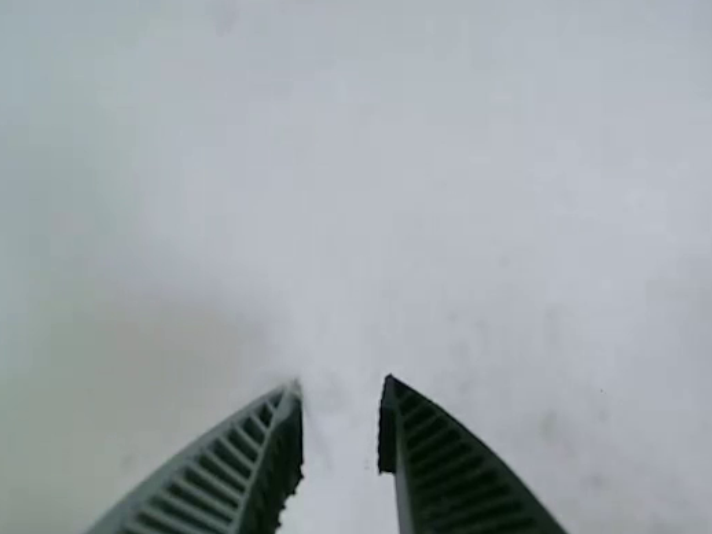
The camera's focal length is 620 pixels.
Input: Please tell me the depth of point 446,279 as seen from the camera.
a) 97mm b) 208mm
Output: b
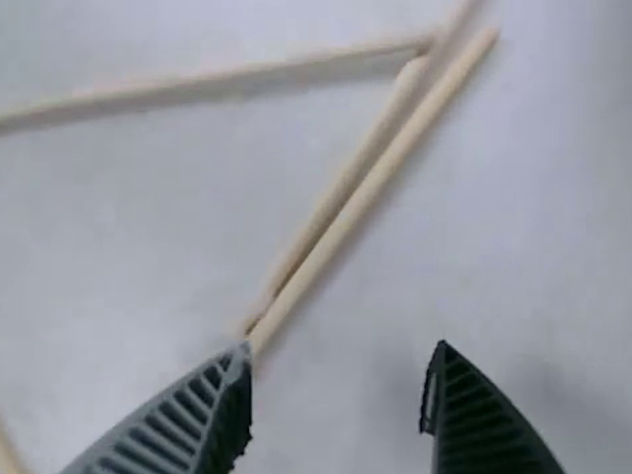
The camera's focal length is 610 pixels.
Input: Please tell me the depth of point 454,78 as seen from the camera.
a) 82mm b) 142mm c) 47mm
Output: b
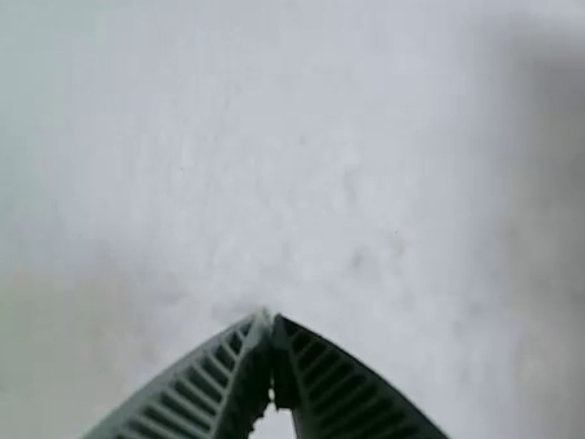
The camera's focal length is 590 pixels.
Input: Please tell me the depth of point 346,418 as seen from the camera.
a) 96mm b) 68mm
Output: a
